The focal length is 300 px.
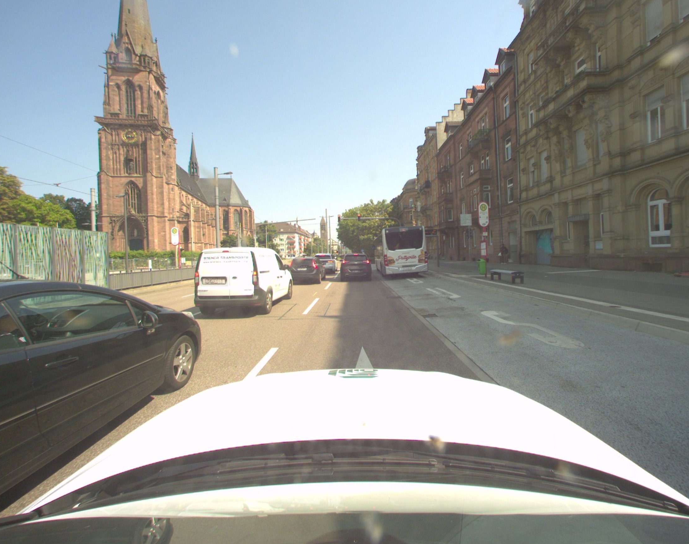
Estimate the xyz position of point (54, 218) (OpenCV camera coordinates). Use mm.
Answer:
(-50018, -9134, 52801)

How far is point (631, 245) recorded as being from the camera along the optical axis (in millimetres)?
14351

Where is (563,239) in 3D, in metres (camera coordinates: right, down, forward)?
(13.55, -1.98, 18.54)

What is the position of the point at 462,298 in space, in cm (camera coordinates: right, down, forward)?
(371, 80, 956)

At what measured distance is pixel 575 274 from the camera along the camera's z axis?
14.1 m

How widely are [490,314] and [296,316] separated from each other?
459cm

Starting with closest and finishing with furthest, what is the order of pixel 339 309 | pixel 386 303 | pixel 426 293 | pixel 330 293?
1. pixel 339 309
2. pixel 386 303
3. pixel 426 293
4. pixel 330 293

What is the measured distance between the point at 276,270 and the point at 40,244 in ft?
29.1

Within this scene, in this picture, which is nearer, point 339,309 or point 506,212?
point 339,309

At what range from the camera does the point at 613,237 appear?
14.8 metres

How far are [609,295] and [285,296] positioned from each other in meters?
9.58

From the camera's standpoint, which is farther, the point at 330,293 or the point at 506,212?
the point at 506,212

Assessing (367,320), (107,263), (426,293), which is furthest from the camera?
(107,263)

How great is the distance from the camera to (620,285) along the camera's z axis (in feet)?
32.3

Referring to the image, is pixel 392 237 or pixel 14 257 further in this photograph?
pixel 392 237

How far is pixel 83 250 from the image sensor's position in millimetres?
12392

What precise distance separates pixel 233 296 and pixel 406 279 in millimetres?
11648

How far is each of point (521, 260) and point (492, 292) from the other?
16.1m

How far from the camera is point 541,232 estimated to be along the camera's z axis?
22545mm

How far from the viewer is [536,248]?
23.1m

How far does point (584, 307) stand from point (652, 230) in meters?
12.1

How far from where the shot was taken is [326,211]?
55.8m

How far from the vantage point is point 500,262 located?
26.8 meters
